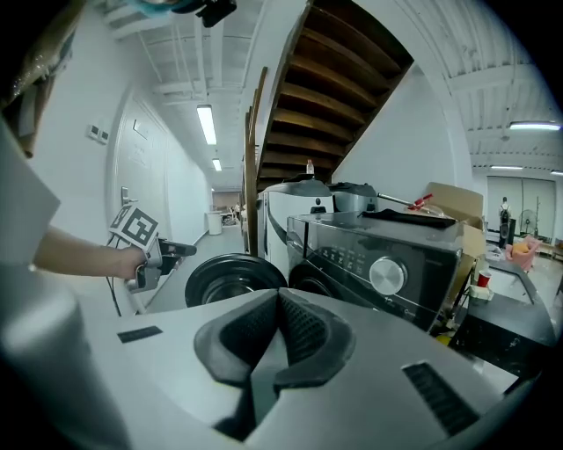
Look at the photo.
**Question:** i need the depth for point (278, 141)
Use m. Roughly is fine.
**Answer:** 1.40 m

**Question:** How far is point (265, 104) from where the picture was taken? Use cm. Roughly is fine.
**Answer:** 130 cm

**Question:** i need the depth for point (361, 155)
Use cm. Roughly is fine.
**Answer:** 150 cm

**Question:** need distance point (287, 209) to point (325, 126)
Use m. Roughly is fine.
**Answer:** 1.25 m

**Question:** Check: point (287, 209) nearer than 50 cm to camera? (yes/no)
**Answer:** no

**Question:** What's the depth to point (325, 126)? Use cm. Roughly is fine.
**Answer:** 134 cm

